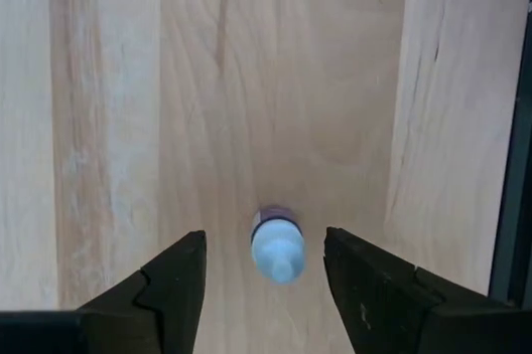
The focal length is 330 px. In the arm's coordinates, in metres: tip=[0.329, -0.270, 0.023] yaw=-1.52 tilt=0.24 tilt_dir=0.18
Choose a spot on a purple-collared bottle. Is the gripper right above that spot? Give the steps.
Purple-collared bottle: pixel (277, 243)
Spot straight below the gripper: (261, 232)
Gap right in the image ≈ 0.005 m
Gap up in the image ≈ -0.003 m
Image right, in the arm's axes = (cos(yaw), sin(yaw)) = (cos(-1.52), sin(-1.52)) = (0.051, -0.999)
Image up, in the arm's axes = (-sin(yaw), cos(yaw)) = (0.999, 0.051)
Move = gap right × image right + gap up × image up = 0.005 × (0.051, -0.999) + (-0.003) × (0.999, 0.051) = (-0.003, -0.005) m
Goal = tip + move = (0.329, -0.270) + (-0.003, -0.005) = (0.326, -0.275) m
Length of the move = √((-0.003)² + (-0.005)²) = 0.006 m
Lined up (within 0.02 m)? 0.006 < 0.02, so yes
